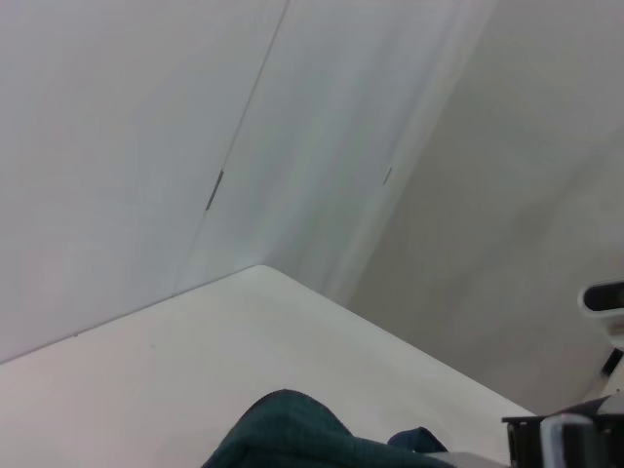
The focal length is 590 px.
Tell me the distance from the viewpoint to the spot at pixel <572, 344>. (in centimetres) Close to 156.3 centimetres.
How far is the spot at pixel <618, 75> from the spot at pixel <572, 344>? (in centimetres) Estimated: 68.2 centimetres.
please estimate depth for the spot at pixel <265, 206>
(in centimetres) Roughly 72.3 centimetres from the viewpoint.
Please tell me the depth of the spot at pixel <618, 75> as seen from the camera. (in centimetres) 142.8 centimetres.
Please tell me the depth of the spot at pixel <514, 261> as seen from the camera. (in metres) About 1.579 metres.
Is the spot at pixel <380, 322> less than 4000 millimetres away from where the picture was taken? Yep.
